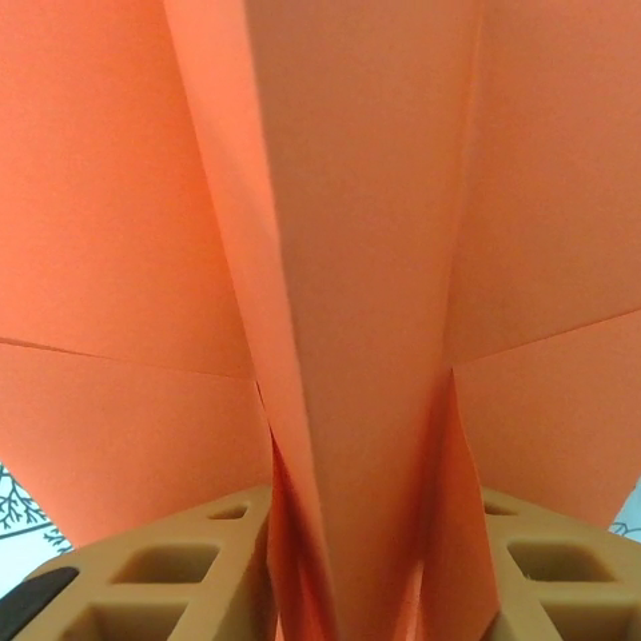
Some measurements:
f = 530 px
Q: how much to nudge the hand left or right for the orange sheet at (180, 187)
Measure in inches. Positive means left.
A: 1.1
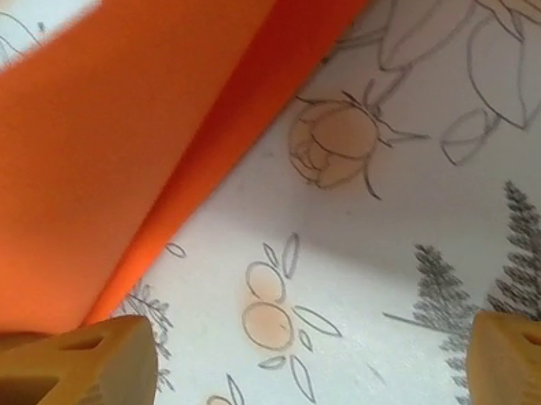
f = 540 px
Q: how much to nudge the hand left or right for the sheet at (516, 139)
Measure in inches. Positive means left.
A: -1.3
